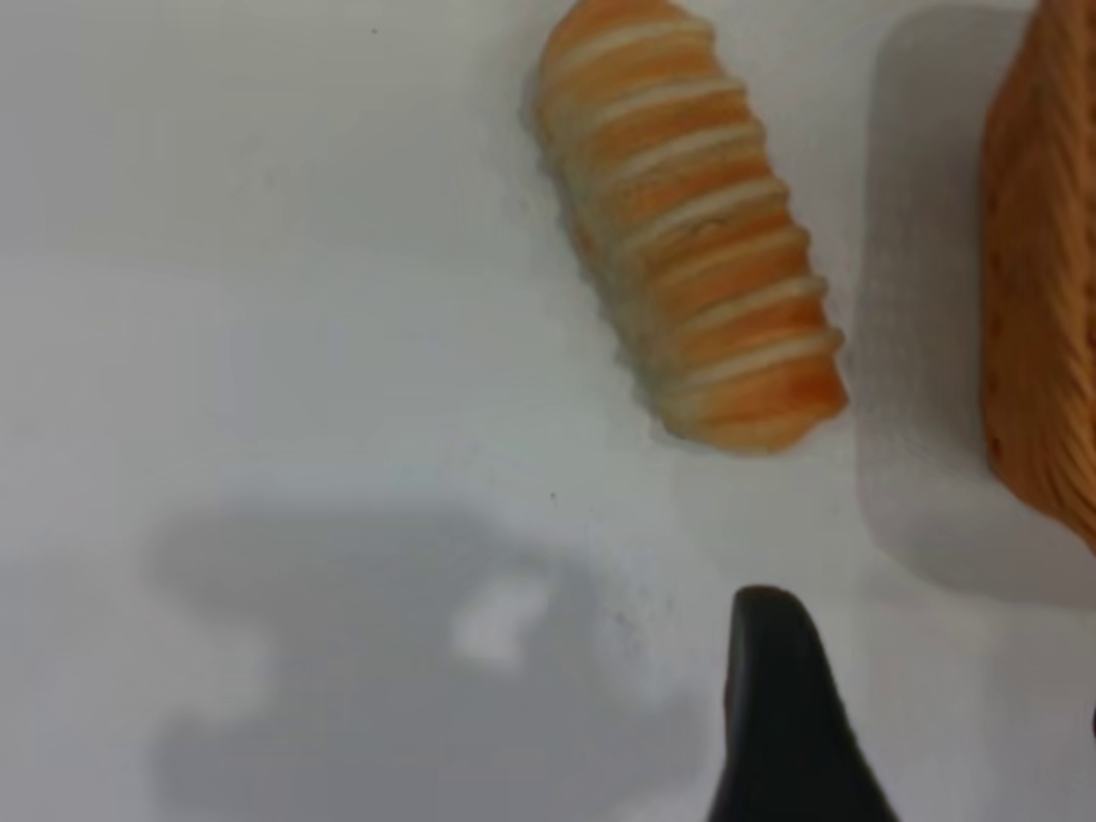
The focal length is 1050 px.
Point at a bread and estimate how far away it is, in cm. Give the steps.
Pixel: (690, 244)
Opposite edges: (586, 265), (781, 182)
Size in pixels = √((781 − 586)² + (265 − 182)²) = 212 px
True size ≈ 6.4 cm
Depth = focal length × true size / size in pixels = 1050 × 6.4 / 212 = 31.7 cm
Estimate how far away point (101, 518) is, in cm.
29.3
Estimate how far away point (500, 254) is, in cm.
33.0
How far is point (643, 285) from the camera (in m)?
0.305
